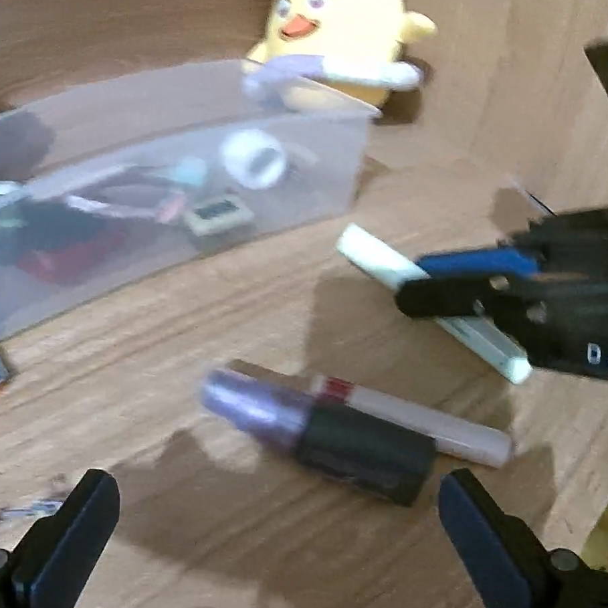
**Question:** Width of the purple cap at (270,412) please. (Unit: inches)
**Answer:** 0.8 inches

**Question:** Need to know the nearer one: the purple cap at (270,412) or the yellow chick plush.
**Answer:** The purple cap

